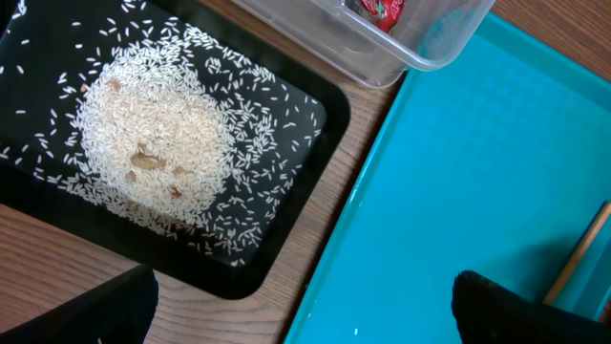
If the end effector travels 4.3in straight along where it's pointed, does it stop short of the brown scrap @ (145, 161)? yes
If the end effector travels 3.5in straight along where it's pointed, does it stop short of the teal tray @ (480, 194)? yes
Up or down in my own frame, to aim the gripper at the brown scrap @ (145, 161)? down
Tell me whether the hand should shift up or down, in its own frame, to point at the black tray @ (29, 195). down
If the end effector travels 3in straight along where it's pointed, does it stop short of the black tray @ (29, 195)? yes
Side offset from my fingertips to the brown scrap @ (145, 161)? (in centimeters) left: 13.1cm
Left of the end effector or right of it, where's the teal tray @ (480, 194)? right
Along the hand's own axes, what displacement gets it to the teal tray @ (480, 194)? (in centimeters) right: 17.0cm, down: 7.9cm, forward: 19.0cm
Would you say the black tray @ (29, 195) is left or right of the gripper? left
